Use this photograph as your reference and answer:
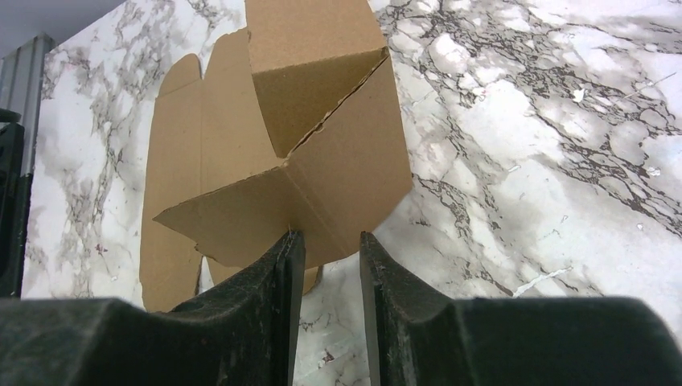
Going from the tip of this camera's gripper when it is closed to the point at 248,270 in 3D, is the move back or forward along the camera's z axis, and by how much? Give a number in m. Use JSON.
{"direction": "back", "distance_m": 0.051}

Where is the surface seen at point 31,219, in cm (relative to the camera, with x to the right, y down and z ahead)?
(-27.6, 2.1, 30.6)

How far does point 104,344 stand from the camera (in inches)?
1.26

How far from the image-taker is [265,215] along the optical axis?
0.443ft

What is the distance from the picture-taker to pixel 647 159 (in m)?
0.17

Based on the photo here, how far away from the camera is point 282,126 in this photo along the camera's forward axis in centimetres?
12.8

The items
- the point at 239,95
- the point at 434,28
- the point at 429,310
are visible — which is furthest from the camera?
the point at 239,95

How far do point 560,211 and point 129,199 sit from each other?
0.29 metres

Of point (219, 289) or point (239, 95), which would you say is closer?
point (219, 289)

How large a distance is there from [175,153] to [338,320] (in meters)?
0.19

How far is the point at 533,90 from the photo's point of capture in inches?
7.94

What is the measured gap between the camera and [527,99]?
20.1 centimetres

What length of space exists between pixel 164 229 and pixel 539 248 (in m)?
0.23

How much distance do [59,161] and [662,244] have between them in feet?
1.49

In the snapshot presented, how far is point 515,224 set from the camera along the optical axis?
6.76 inches

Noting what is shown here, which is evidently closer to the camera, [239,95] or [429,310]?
[429,310]

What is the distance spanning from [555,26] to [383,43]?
0.16 metres

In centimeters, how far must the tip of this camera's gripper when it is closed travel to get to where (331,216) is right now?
1.1

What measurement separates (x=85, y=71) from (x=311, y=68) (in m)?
0.41

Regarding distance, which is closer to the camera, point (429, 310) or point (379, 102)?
point (429, 310)

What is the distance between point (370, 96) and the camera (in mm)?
126

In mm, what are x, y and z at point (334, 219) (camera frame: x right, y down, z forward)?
(-3, 10, 147)

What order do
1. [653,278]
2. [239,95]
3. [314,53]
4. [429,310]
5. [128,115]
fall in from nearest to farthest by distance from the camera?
[429,310] → [314,53] → [653,278] → [239,95] → [128,115]

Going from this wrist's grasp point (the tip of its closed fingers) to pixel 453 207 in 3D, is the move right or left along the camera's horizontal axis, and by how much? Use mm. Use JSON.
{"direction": "right", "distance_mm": 64}

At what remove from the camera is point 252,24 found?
5.28 inches

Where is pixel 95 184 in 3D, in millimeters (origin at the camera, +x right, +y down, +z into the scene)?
(-213, -9, 298)

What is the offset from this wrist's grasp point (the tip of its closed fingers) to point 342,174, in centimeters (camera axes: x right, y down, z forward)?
(0.5, -2.7, -1.4)
